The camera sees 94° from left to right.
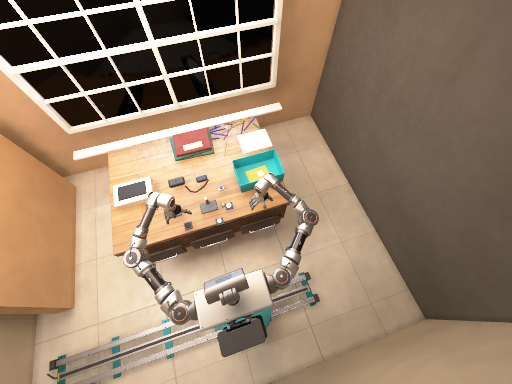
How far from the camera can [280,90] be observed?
2.704 metres

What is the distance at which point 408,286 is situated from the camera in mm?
2253

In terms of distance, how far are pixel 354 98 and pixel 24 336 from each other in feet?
11.607

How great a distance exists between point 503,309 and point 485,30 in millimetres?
1565

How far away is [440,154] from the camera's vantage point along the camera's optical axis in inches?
61.56

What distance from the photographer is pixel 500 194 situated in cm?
129.1

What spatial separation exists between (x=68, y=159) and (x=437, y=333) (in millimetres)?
3700

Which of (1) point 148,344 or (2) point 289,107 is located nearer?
(1) point 148,344

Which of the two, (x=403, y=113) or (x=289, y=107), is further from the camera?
(x=289, y=107)

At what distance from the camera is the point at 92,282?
2295 millimetres

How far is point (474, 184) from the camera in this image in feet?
4.620

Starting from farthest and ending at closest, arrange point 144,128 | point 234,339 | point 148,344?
point 144,128 > point 148,344 > point 234,339

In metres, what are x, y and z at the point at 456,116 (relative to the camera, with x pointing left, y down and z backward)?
(-1.169, -0.440, -1.399)

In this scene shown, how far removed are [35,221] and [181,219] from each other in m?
1.329

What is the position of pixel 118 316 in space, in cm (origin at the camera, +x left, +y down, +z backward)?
(124.1, 112.3, -216.5)

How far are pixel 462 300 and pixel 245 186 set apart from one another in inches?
69.36

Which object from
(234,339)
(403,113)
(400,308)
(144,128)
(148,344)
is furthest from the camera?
(144,128)

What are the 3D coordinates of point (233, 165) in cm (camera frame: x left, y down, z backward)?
(17.6, -20.8, -187.9)

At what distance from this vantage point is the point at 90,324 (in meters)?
2.137

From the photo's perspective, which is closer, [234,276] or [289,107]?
[234,276]

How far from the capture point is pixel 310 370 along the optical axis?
1.877 m

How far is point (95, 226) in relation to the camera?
8.352 ft

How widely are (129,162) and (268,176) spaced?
1.320 meters
